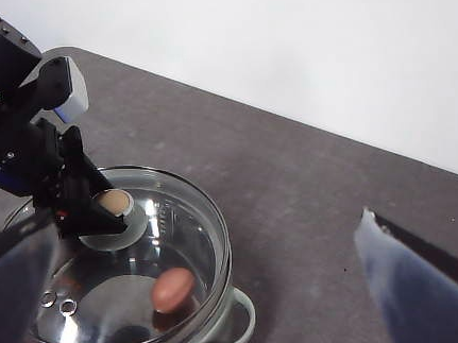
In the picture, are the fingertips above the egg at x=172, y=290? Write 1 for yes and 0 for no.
1
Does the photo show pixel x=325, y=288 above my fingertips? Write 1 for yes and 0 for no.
0
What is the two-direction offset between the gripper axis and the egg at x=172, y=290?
37 mm to the left, 274 mm down
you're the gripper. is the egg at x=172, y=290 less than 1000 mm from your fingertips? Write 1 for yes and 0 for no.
1
